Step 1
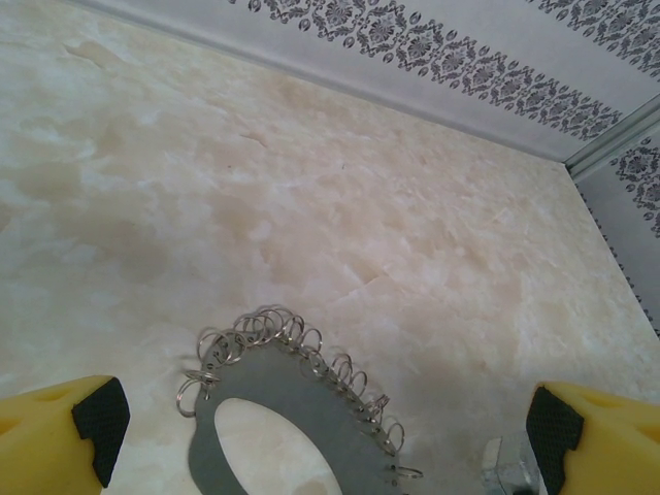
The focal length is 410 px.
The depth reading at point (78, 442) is 0.078 metres.
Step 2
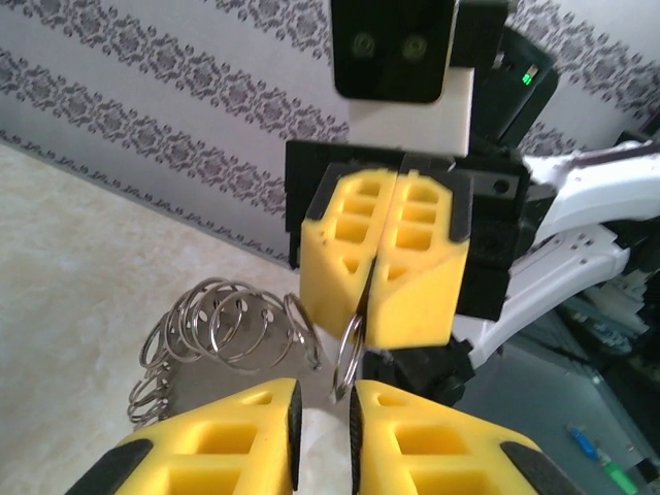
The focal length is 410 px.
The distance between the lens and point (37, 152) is 0.708 metres.
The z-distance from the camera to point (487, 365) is 0.705 metres.
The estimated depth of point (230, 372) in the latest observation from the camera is 0.451 metres.
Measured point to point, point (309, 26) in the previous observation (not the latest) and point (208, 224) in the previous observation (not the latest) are 0.283 metres apart.
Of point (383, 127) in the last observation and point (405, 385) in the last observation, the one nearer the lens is point (383, 127) in the last observation.
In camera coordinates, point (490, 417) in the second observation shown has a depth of 0.593 metres.
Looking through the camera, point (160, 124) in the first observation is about 0.350 metres away.
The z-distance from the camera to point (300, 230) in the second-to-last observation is 0.365 metres.
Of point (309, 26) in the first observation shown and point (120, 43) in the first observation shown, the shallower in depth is point (120, 43) in the first observation shown.
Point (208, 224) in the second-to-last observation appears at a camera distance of 0.324 metres.
